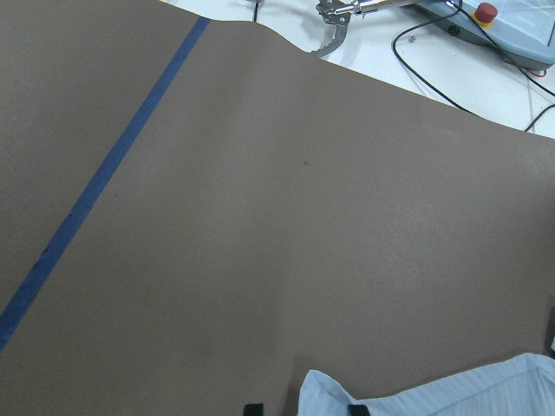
- What distance is the point at (422, 34) from the camera at?
- 59.0 centimeters
- how far between the point at (539, 296) and the point at (484, 51)
- 45.7 centimeters
- ok so the point at (539, 296) and the point at (484, 51), which one is further away from the camera in this shot
- The point at (484, 51)
- quick check: the point at (384, 130) or the point at (360, 307) closer to cam?
- The point at (360, 307)
- Quick one: depth of the point at (509, 231)?
- 30.1 centimeters
- Distance, the point at (117, 67) to the point at (360, 307)?
- 24.5 centimeters
